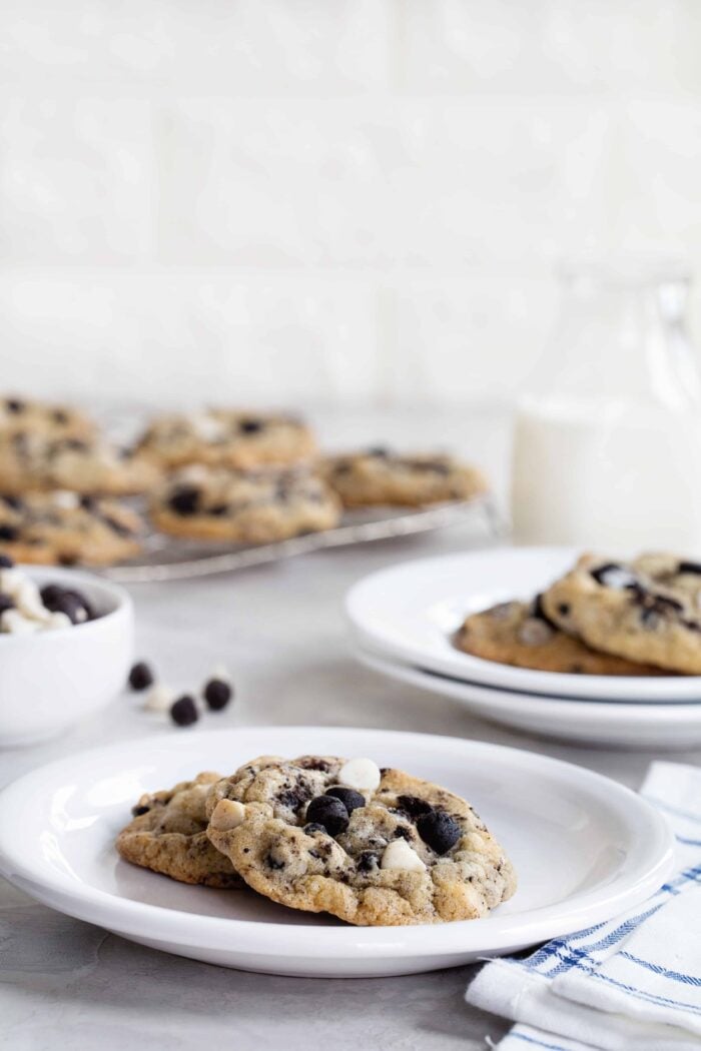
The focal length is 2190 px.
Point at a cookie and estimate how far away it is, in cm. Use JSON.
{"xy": [357, 842], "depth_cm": 57.1}
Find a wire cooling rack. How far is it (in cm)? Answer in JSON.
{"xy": [345, 534], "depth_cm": 89.0}
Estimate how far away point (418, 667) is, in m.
0.712
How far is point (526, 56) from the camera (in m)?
1.335
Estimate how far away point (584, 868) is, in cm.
59.2
